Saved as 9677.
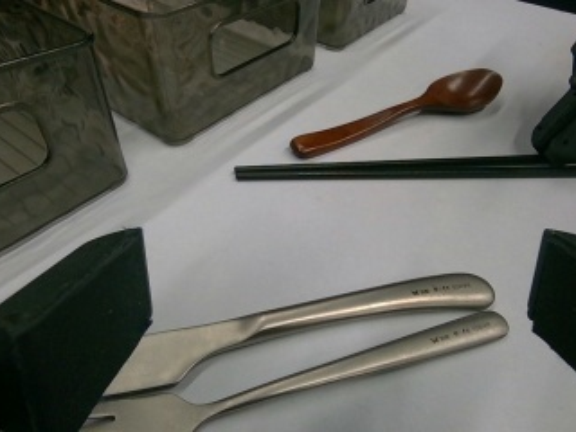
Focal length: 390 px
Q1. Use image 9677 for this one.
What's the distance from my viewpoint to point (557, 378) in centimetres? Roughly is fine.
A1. 15 cm.

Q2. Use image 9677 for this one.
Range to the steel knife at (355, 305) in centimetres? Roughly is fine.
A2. 17 cm.

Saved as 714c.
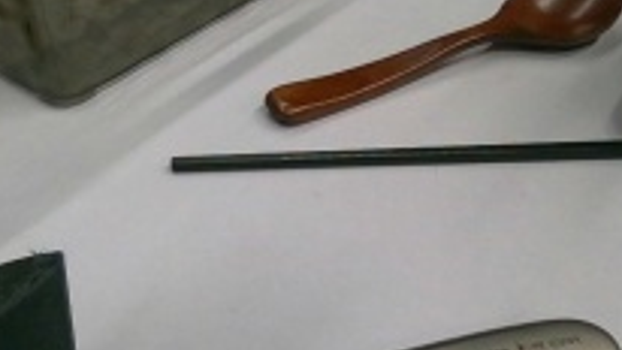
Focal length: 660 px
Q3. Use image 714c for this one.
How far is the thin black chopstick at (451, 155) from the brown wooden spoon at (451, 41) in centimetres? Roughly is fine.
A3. 6 cm.

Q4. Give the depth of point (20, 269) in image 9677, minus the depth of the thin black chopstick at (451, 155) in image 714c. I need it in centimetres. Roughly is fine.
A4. -5 cm.

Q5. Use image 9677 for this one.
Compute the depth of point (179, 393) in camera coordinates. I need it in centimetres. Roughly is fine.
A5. 15 cm.

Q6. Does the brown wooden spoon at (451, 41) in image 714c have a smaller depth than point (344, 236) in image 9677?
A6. Nope.

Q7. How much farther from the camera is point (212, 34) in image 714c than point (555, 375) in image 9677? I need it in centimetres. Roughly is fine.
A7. 12 cm.

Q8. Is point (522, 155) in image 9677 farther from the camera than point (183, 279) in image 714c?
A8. Yep.

